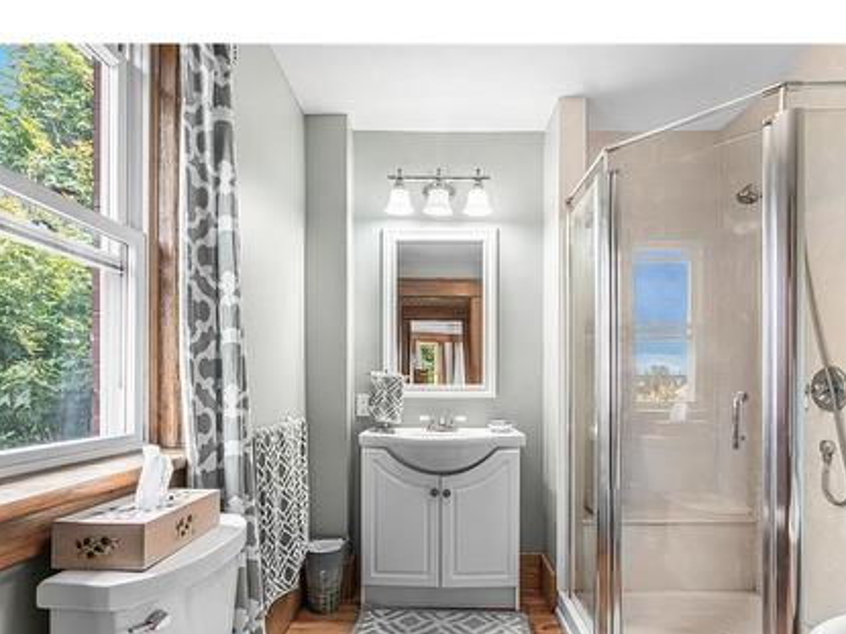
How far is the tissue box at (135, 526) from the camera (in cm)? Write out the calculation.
Edge pixels: (50, 548), (219, 520)
Real size ~ 28.1 cm
Apparent size = sqrt((219 - 50)**2 + (548 - 520)**2) = 171 px
Focal length ~ 490 px
Distance = focal length * real size / apparent size = 490 * 28.1 / 171 = 80.5 cm
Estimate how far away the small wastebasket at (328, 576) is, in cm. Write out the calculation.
Edge pixels: (327, 538), (321, 614)
Real size ~ 34.7 cm
Apparent size = sqrt((327 - 321)**2 + (614 - 538)**2) = 76 px
Distance = focal length * real size / apparent size = 490 * 34.7 / 76 = 223.7 cm
